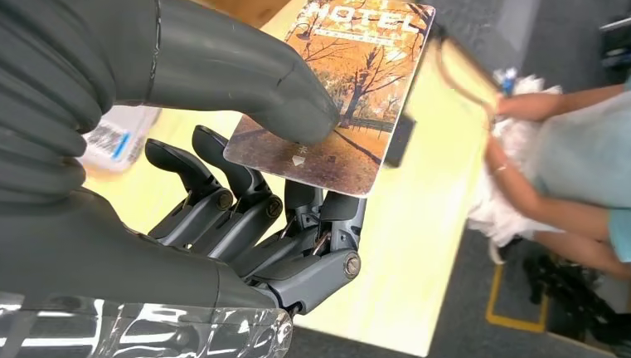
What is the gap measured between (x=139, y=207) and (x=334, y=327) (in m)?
0.257

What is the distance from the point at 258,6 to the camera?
355 mm

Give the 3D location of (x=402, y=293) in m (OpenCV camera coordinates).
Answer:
(0.120, 0.157, 0.481)

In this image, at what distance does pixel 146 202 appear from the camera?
31.7 cm

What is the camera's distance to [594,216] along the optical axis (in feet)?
2.611

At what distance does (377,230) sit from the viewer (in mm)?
461

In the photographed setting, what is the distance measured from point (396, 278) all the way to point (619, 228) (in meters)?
0.633

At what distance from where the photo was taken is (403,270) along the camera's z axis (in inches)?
19.04

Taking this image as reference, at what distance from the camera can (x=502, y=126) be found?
0.950 meters

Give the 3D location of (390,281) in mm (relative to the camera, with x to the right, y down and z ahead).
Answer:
(101, 138, 471)

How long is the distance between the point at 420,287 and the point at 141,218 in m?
0.374

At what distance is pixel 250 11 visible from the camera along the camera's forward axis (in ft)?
1.190

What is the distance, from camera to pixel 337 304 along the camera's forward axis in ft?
1.390

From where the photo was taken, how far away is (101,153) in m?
0.279

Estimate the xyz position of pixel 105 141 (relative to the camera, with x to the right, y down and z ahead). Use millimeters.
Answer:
(-162, -29, 280)
